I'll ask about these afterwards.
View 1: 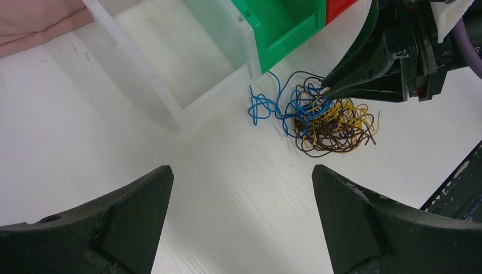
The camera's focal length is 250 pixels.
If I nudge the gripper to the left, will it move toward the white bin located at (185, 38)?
yes
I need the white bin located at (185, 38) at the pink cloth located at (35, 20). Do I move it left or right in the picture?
left
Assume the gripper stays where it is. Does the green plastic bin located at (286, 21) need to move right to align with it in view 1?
no
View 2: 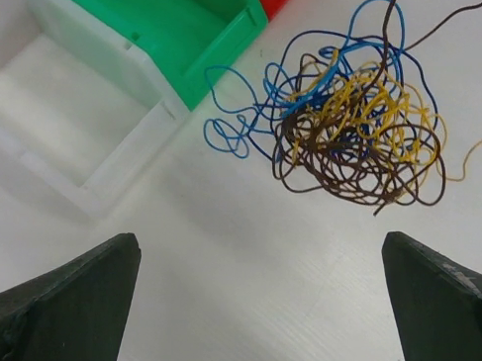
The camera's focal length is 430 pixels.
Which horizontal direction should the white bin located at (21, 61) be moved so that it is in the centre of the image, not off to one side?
right
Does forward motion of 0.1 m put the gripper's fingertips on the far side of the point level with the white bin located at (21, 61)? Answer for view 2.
no
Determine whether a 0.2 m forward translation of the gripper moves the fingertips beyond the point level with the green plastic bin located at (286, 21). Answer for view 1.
no
